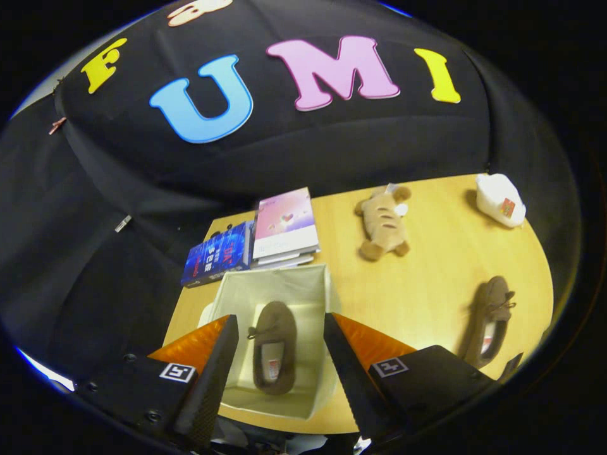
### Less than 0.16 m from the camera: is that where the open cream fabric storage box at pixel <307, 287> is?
No.

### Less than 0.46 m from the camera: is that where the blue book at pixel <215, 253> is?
No.

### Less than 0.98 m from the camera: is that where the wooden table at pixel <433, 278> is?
Yes.

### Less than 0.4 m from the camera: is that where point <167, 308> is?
No.

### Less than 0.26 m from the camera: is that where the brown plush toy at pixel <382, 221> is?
No.

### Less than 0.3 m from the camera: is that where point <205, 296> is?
No.

